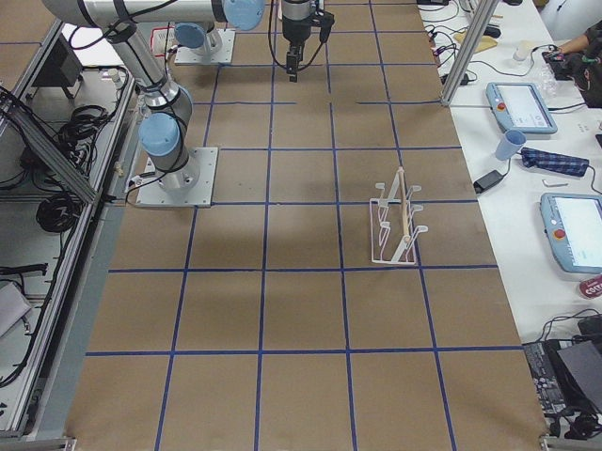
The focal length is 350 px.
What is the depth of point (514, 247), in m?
1.18
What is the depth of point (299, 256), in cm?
108.5
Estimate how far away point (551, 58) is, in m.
1.65
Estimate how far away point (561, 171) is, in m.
1.32
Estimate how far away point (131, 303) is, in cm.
101.3
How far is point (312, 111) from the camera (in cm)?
140.0
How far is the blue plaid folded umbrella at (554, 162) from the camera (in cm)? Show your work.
Physical size ≈ 23.8 cm
Edges: (522, 156), (587, 169)
Size in the image = √((587 - 522)² + (169 - 156)²) = 66 px
Distance from the camera = focal length × physical size / size in the image = 350 × 23.8 / 66 = 126.2 cm
